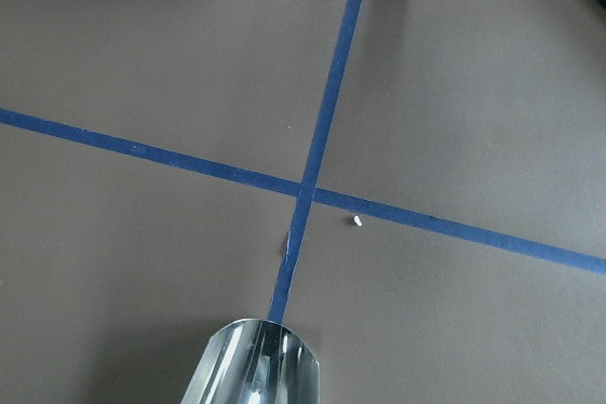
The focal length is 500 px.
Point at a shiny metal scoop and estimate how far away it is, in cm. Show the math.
Location: (255, 380)
Endpoints: (193, 374), (318, 374)
Apparent span = 318 - 193 = 125 px
True span: about 7.9 cm
Depth = focal length * true span / apparent span = 500 * 7.9 / 125 = 31.6 cm
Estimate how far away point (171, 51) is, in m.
0.356
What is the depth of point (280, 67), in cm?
35.4
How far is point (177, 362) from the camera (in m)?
0.329
